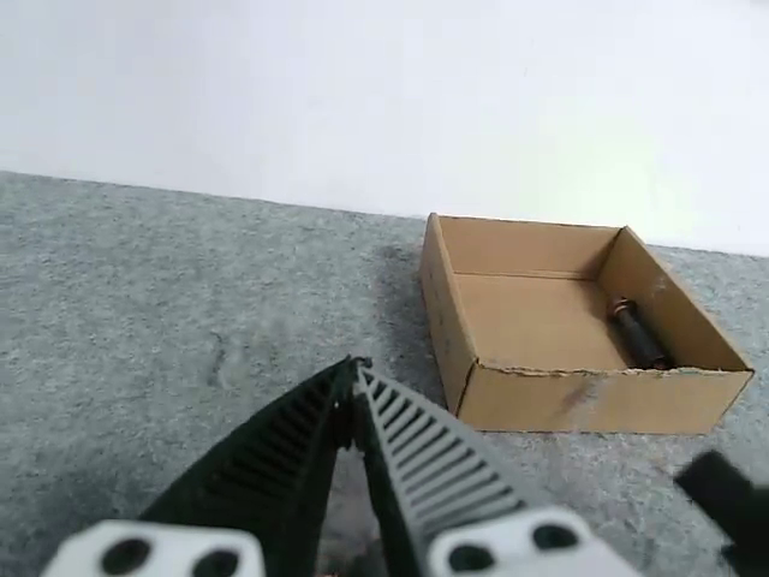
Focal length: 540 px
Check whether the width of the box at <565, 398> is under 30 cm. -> Yep
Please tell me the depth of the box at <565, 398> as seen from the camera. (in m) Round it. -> 0.27 m
